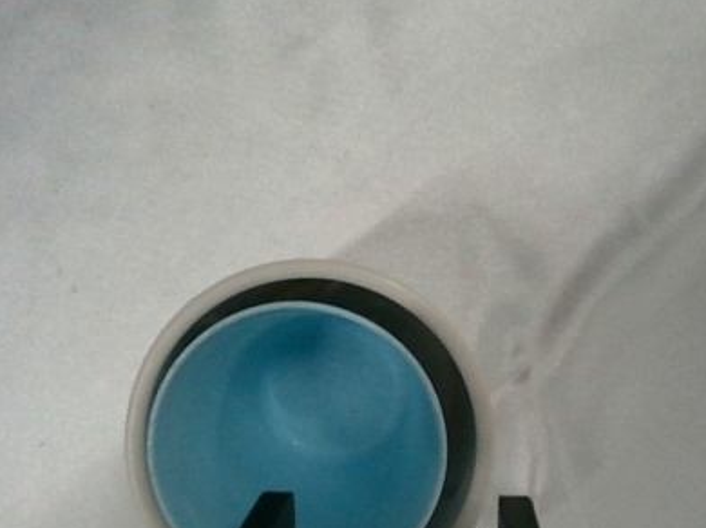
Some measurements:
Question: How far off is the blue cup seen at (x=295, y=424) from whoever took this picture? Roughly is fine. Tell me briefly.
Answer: Looks like 0.25m.

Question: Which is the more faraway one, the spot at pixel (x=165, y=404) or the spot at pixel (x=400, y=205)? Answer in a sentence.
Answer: The spot at pixel (x=400, y=205) is further.

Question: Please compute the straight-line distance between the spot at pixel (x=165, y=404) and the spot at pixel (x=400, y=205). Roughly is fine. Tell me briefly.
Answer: Around 0.11m.

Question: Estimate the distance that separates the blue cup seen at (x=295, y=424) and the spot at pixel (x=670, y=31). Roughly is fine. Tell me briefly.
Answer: Roughly 0.20m.

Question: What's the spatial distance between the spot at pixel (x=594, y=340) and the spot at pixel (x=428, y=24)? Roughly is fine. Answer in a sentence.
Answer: I'd say 0.13m.

